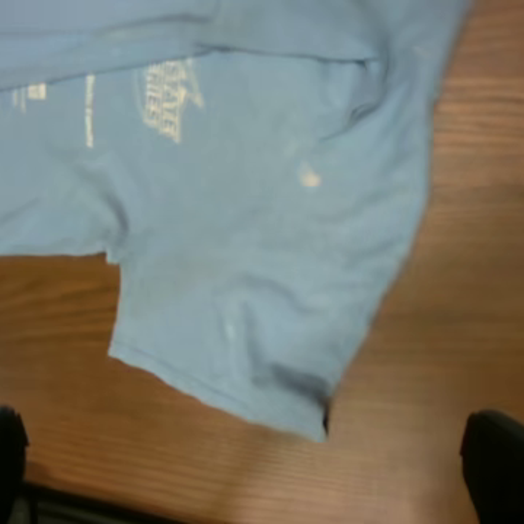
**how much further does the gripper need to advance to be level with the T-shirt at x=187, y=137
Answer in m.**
roughly 0.325 meters

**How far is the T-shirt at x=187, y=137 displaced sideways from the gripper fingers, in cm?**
4.9 centimeters to the left

